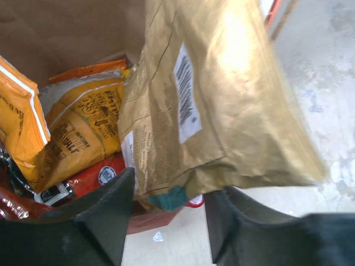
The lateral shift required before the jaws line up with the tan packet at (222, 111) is 2.5cm right.
